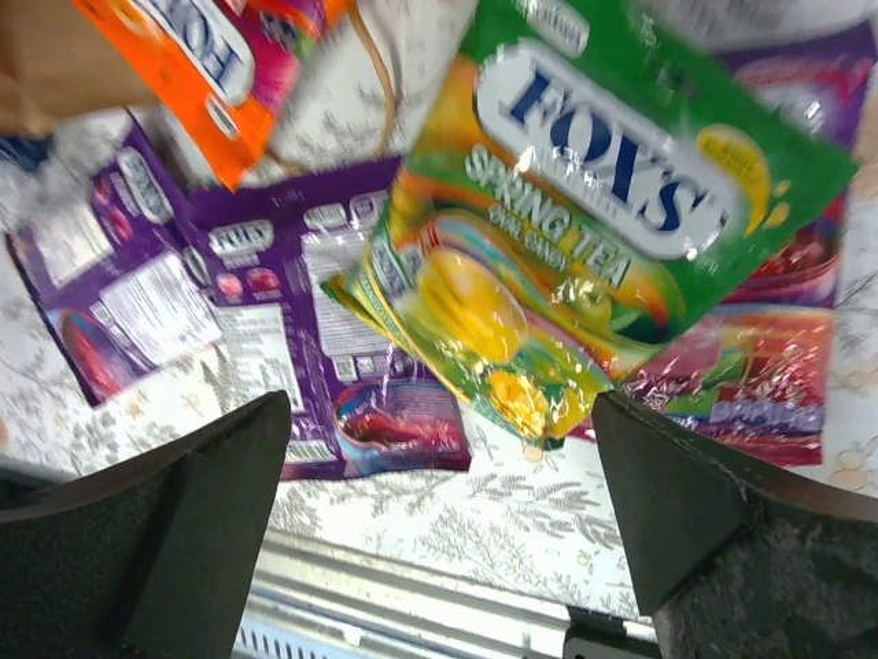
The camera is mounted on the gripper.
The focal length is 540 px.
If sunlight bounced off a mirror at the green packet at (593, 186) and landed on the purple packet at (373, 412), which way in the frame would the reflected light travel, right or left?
Left.

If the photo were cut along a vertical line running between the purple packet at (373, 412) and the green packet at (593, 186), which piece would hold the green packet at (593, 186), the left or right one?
Right.

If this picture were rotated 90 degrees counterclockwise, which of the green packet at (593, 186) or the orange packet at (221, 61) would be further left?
The orange packet.

